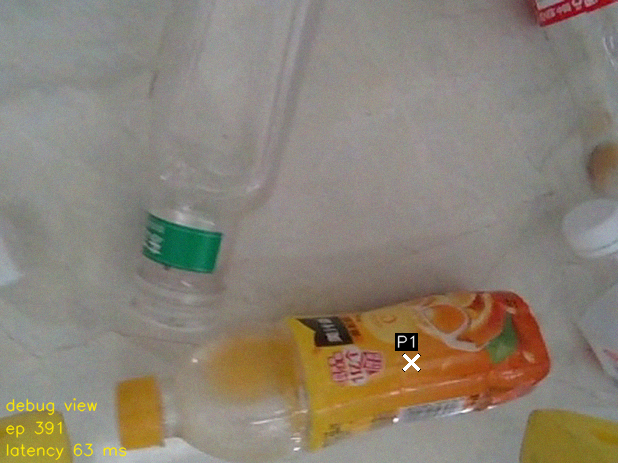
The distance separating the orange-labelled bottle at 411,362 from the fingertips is 17 centimetres.
